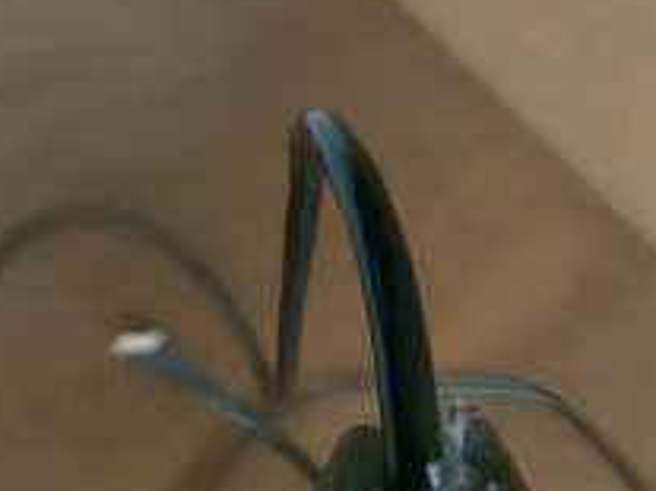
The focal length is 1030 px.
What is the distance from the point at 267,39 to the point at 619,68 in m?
0.178

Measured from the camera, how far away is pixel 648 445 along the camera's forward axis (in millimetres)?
431

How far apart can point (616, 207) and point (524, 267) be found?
6.2cm

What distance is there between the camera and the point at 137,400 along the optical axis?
417 mm

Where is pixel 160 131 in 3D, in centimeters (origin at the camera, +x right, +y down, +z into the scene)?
(-7.7, -5.4, 48.4)

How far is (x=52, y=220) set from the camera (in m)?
0.453

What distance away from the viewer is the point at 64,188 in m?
0.463

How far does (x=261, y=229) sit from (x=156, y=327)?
65mm

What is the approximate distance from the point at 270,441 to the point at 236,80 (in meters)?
0.184

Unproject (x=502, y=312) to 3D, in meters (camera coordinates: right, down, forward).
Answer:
(0.078, 0.029, 0.456)

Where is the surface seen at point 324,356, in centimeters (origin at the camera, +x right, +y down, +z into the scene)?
(-0.1, 4.6, 43.6)

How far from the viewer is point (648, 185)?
1.547 ft

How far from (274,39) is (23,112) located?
0.127 m

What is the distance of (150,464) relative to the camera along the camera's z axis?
405 millimetres

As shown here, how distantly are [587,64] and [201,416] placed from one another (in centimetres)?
23.1

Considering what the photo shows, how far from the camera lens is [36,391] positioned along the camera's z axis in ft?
1.358

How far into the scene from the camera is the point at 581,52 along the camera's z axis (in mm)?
463

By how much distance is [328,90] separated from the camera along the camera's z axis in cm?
50.9
